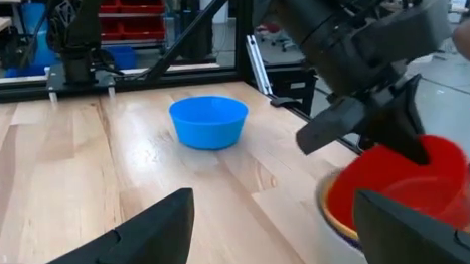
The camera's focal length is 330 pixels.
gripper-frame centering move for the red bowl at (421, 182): 148 mm right, 74 mm down
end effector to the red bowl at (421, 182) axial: 171 mm
